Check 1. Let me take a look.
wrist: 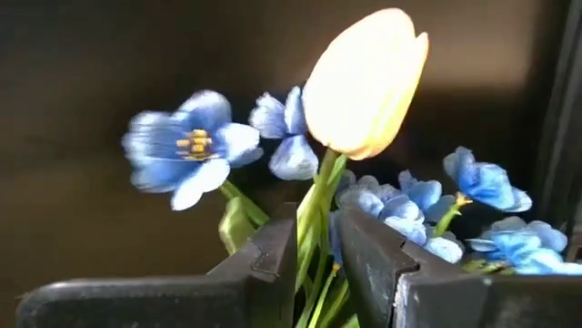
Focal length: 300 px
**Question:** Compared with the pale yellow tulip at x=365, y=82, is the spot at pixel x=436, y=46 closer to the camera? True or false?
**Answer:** false

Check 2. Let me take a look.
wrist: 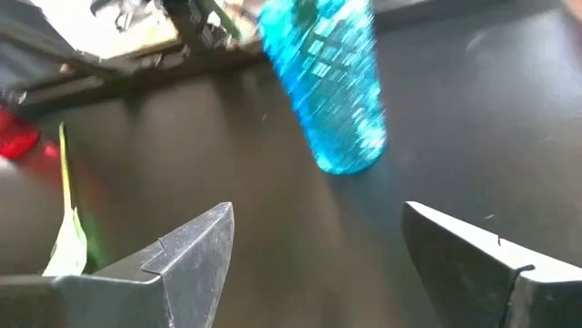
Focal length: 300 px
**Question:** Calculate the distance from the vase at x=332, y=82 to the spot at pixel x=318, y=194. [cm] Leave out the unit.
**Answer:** 8.4

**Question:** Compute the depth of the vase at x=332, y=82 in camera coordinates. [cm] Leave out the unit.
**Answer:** 16.2

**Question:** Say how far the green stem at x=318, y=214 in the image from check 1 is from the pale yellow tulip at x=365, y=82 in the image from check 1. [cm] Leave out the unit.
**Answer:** 5.1

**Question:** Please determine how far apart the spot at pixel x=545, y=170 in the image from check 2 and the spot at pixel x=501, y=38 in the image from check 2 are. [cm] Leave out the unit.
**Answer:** 13.5

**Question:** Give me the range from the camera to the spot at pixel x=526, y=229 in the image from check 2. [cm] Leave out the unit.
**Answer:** 15.9

